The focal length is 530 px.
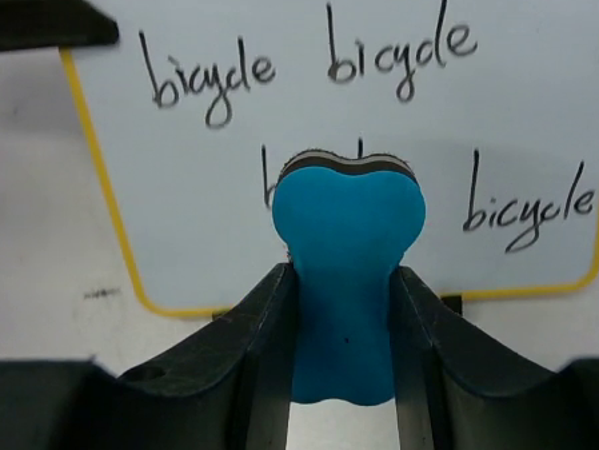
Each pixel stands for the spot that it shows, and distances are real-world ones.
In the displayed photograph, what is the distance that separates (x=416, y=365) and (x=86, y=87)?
10.79 inches

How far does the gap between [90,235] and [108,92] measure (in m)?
0.15

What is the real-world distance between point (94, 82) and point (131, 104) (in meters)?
0.02

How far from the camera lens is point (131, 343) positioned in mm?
388

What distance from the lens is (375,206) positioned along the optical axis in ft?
0.42

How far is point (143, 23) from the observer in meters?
0.28

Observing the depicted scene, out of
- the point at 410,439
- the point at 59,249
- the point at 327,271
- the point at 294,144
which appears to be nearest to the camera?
the point at 410,439

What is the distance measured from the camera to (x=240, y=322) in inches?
3.97

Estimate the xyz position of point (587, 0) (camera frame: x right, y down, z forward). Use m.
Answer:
(0.137, -0.107, 0.234)

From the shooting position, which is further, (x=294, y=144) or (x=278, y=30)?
(x=294, y=144)

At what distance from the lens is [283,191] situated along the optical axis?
5.00 inches

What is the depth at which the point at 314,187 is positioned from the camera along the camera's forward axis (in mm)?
126

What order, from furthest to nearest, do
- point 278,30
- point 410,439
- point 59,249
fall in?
1. point 59,249
2. point 278,30
3. point 410,439

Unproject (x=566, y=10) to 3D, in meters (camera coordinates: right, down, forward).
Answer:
(0.128, -0.103, 0.236)

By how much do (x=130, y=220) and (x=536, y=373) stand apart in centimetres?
30.3

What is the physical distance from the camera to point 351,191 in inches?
4.96

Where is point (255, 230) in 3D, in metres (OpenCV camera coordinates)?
(-0.026, 0.003, 0.327)

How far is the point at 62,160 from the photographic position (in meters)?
0.43

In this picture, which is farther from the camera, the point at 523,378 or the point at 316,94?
the point at 316,94

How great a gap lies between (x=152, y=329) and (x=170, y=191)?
0.378 feet

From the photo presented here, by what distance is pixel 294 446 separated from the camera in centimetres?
35.3

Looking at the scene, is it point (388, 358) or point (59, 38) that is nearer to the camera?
point (388, 358)

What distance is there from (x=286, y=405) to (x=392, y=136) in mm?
192
